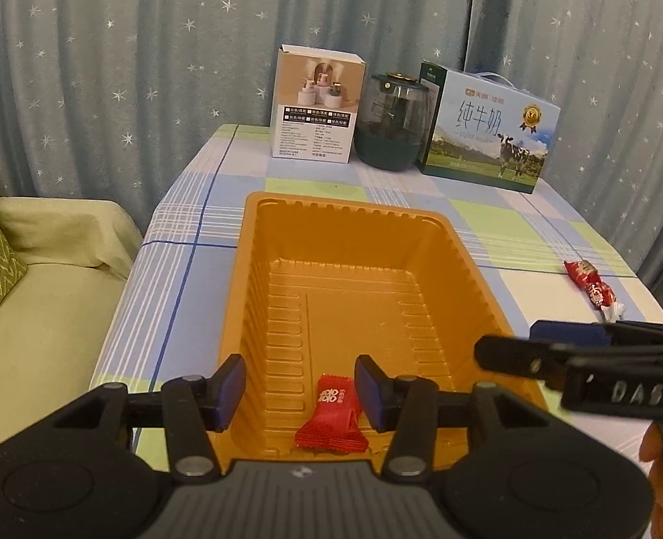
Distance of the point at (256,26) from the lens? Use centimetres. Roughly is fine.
62 centimetres.
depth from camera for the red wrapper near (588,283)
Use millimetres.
435 millimetres.
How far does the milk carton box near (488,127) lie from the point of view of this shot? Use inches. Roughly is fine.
23 inches.
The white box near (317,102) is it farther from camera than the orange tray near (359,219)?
Yes.
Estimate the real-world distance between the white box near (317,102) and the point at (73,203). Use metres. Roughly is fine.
0.63 metres.
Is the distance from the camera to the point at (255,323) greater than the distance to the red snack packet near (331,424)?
Yes.
